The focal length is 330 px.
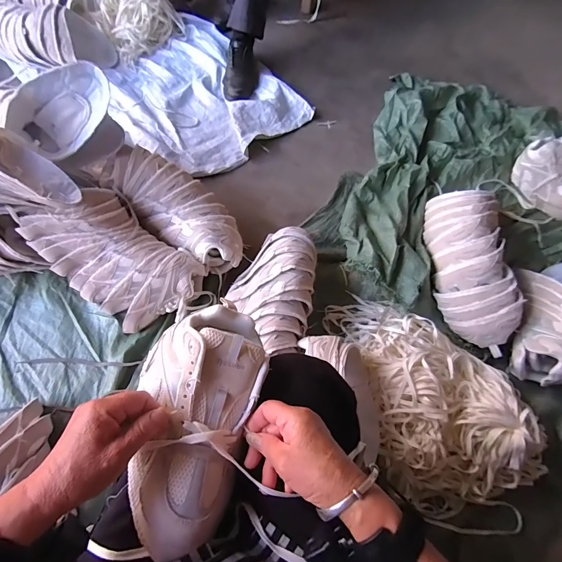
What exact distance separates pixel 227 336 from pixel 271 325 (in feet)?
1.191

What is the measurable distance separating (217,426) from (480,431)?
1.952 feet

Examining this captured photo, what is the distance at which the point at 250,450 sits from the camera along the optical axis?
345 millimetres

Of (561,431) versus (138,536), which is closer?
(138,536)

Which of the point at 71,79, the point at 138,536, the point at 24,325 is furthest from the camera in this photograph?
the point at 24,325

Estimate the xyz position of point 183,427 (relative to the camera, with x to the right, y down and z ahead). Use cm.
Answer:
(-9.9, 14.8, 31.9)

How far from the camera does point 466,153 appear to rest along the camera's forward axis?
120.6 cm

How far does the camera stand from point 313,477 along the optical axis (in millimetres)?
278

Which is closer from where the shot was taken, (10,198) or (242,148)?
(10,198)

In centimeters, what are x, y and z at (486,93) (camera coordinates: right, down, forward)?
(73.4, -67.5, 135.0)

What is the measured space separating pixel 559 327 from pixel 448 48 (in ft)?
4.292

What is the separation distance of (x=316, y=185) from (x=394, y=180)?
23.3 centimetres

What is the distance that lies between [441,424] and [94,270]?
81.6 cm

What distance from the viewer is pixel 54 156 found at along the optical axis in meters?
0.736

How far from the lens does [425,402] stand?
68.8 cm

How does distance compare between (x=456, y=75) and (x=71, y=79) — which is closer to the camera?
(x=71, y=79)

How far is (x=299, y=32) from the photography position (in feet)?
4.984

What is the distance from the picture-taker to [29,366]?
2.399 feet

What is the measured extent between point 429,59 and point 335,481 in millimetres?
1732

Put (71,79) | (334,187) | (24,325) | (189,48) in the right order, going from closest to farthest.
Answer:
(71,79) → (24,325) → (334,187) → (189,48)

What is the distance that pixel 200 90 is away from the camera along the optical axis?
1251 mm

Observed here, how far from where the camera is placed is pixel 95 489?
0.254 meters

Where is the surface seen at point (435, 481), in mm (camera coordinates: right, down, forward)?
(319, 422, 704)
